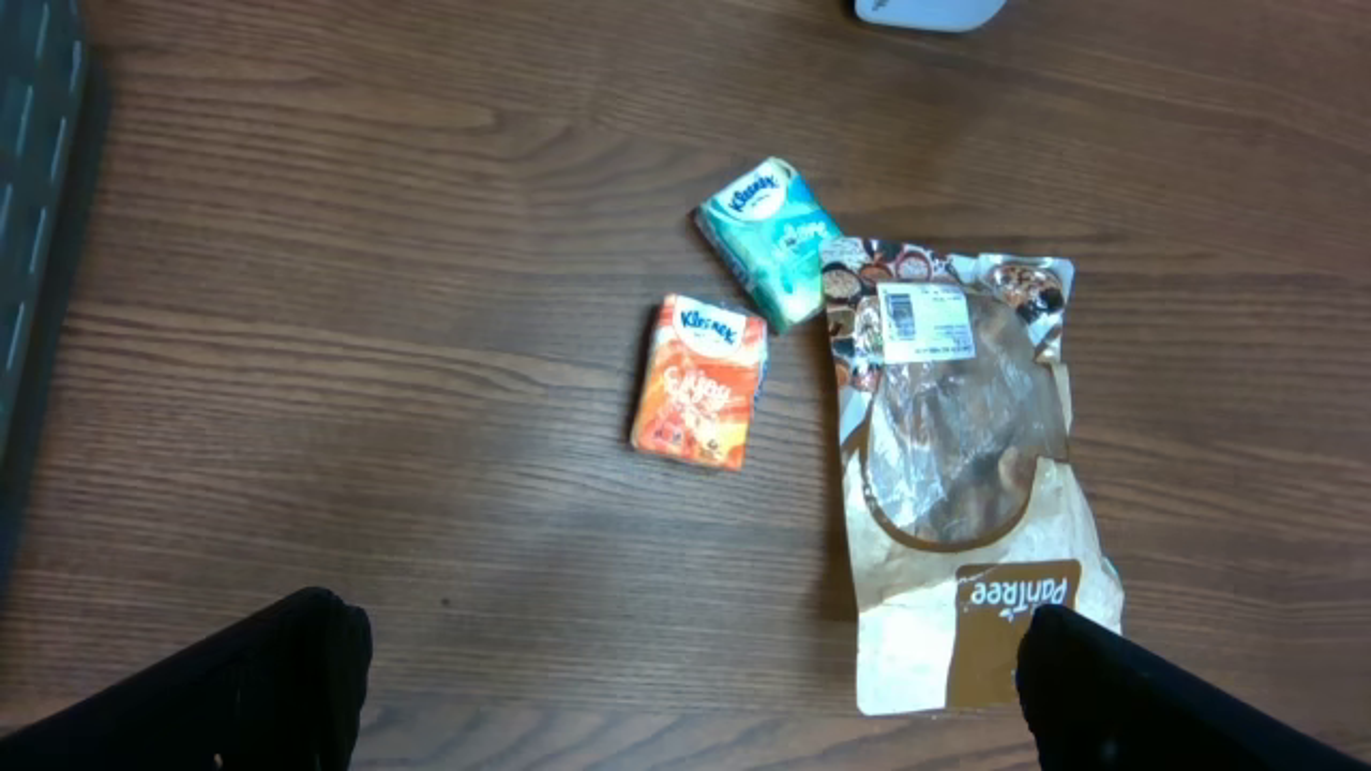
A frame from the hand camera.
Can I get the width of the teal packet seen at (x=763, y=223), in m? 0.055 meters.
